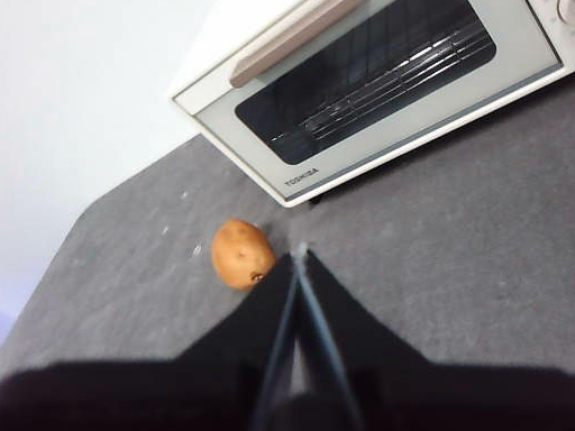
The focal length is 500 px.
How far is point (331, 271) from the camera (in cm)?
47.3
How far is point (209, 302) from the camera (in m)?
0.573
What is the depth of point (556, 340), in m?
0.305
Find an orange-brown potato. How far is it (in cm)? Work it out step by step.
Position in the image: (243, 253)
Opposite edges: (219, 274), (262, 231)
Apparent size = √((262 - 219)² + (274 - 231)²) = 61 px
Physical size ≈ 6.2 cm
Distance from the camera = focal length · physical size / apparent size = 500 · 6.2 / 61 = 50.8 cm
